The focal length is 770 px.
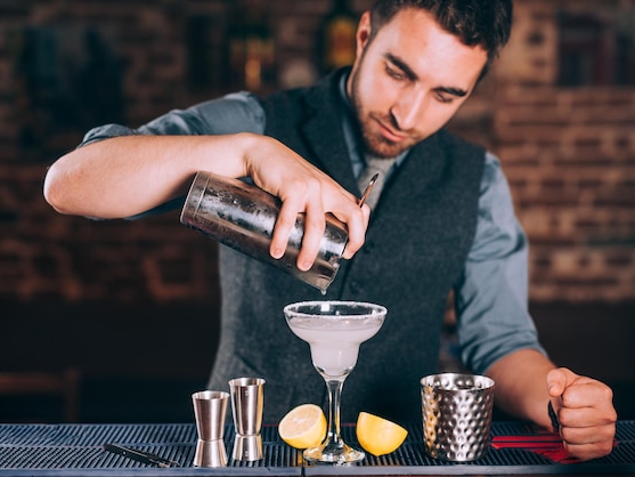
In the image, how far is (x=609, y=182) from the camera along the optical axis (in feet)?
12.0

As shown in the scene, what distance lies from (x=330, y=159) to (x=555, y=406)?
2.61ft

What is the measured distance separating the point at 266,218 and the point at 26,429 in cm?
63

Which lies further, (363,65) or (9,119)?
(9,119)

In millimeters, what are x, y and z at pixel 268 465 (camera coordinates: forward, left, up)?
(1215, 78, -358)

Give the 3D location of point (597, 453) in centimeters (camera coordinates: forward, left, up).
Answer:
(125, -46, -35)

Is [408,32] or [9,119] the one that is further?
[9,119]

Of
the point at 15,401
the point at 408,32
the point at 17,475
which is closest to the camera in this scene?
the point at 17,475

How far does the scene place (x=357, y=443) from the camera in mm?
1339

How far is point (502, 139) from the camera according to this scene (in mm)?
3686

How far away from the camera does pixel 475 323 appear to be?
71.6 inches

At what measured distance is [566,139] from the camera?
366cm

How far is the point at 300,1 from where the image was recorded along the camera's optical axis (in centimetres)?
365

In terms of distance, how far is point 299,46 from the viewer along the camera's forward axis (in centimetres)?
369

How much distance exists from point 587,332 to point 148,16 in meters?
2.56

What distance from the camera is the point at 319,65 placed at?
367cm

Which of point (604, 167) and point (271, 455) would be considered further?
point (604, 167)

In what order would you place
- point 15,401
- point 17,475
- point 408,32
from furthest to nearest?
point 15,401 > point 408,32 > point 17,475

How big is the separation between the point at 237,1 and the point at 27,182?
133cm

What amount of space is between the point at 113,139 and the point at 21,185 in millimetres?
2481

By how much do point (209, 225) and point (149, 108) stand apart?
102 inches

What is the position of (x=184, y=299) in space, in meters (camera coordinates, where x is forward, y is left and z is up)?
(3.76, 0.65, -0.30)

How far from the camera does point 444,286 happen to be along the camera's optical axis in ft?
6.12
